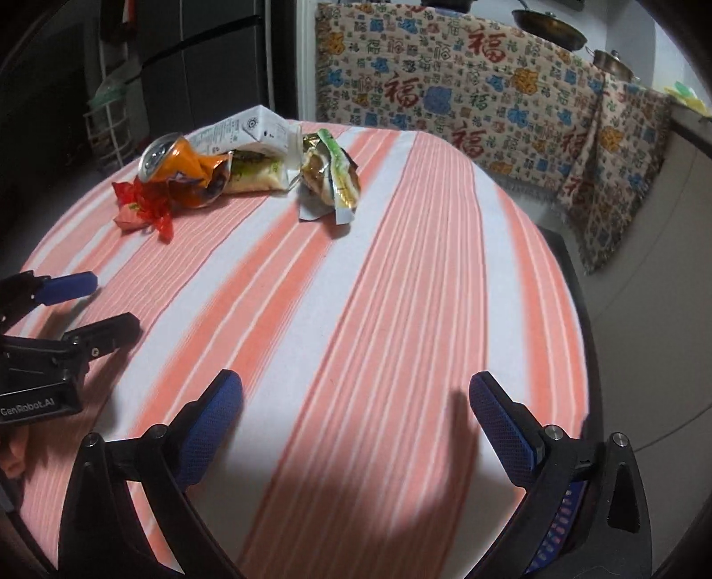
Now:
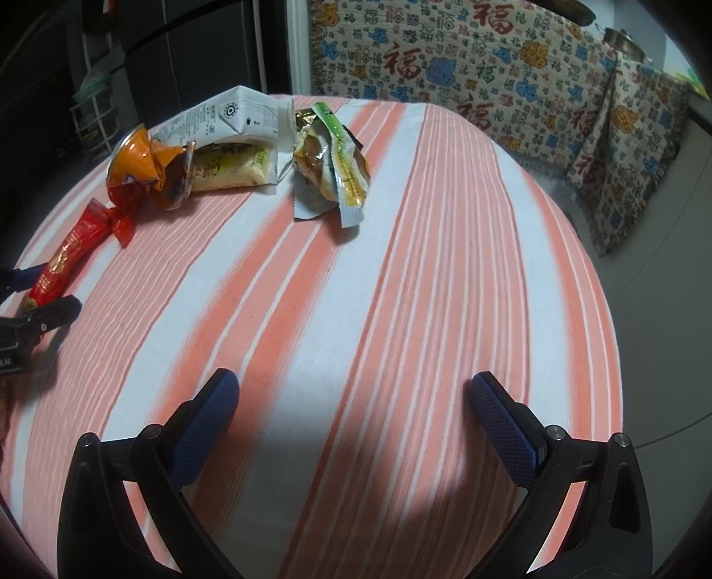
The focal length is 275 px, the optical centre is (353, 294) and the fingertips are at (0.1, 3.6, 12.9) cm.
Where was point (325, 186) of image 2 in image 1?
[325, 193]
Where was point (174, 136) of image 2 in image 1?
[202, 144]
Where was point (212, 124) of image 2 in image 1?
[236, 134]
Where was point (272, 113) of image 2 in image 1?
[284, 131]
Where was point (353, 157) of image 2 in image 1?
[347, 172]
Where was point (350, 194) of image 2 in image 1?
[344, 199]
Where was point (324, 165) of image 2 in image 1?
[324, 177]
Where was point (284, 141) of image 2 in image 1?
[292, 159]
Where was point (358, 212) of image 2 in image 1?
[349, 213]
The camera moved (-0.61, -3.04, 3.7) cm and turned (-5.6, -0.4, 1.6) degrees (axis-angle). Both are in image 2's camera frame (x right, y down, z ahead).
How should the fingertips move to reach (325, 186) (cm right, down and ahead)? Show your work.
Match in image 1: (325, 193)
Lens distortion: small
Without the rotation = (325, 193) rotated by (5.6, 0.4, -1.6) degrees = (322, 162)
Disparity in y = 162 - 186 = -24 px
Pixels from centre = 162 - 294 = -132 px
Depth = (focal length × move down - pixels from centre × move ahead) / disparity = (275 × (-3.04) - (-132) × 3.7) / (-24) = (-836 - (-488.4)) / (-24) = -347.6 / (-24) = 14.5 cm
Right of the camera ≈ -1.5 cm
Down from the camera ≈ -6.1 cm
From the fingertips = (right, down, depth) - fingertips = (-1.5, -6.1, 14.5) - (0.1, 3.6, 12.9) = (-1.6, -9.7, 1.6) cm
Between the fingers? no
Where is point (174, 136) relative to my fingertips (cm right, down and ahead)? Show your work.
Match in image 1: (202, 144)
Lens distortion: too large to triangulate
Depth by eye ≈ 15.0 cm
Right of the camera ≈ -13.7 cm
Down from the camera ≈ -12.1 cm
From the fingertips = (right, down, depth) - fingertips = (-13.7, -12.1, 15.0) - (0.1, 3.6, 12.9) = (-13.8, -15.7, 2.1) cm
Between the fingers? no
